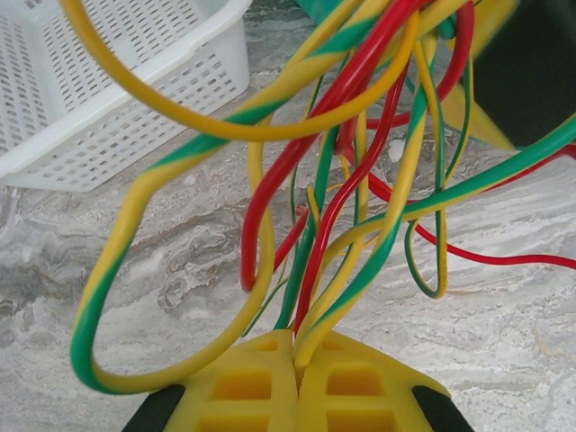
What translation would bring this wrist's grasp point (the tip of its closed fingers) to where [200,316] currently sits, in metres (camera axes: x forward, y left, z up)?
(0.178, 0.072, -0.042)

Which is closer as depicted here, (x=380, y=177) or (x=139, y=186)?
(x=139, y=186)

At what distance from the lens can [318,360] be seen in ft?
0.239

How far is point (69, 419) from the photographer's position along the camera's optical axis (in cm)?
27.2

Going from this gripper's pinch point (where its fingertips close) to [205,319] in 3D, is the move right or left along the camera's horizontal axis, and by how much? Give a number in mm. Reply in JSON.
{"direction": "left", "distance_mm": 68}

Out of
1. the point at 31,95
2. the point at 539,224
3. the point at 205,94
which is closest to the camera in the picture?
the point at 539,224

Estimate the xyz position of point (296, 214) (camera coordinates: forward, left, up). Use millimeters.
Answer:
(276, -3, 1)

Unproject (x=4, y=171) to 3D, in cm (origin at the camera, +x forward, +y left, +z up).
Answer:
(22.5, 18.6, 2.9)

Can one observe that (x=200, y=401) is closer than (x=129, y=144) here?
Yes

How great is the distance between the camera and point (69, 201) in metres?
0.339

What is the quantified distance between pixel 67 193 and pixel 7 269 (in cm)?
9.1

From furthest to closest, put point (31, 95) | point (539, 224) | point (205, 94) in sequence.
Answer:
point (31, 95)
point (205, 94)
point (539, 224)

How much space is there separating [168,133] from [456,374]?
0.950ft

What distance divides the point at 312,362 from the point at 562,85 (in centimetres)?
10.8

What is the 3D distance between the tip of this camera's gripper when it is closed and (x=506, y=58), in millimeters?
105

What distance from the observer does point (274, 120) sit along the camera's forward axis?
1.015 feet

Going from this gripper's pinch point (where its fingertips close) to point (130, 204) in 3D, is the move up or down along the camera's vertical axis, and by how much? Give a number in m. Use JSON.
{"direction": "up", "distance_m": 0.037}

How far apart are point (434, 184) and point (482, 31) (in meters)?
0.163

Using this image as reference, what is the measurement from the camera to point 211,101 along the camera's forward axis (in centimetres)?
29.8

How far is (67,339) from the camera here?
294mm

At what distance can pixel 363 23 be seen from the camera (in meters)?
0.063

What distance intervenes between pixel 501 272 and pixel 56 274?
36.3cm

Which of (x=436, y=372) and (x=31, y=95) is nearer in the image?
(x=436, y=372)

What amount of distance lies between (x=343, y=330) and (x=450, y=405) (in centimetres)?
19.1

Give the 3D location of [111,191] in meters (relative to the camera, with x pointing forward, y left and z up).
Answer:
(0.331, 0.171, 0.024)

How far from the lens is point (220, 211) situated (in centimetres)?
29.5

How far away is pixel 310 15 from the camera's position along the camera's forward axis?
0.320 m
